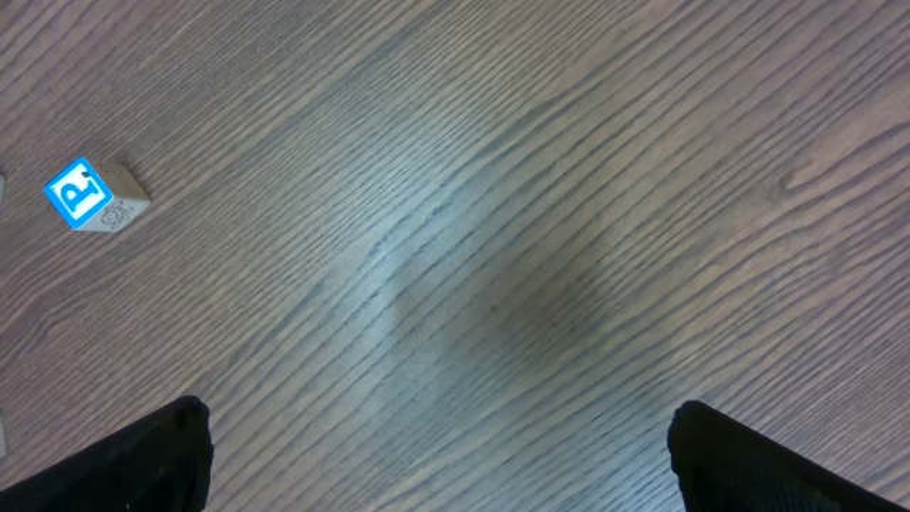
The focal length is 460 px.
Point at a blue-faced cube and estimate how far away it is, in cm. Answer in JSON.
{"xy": [95, 196], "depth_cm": 24.9}
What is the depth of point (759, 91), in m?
0.26
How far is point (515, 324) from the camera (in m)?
0.27
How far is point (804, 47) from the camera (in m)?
0.26
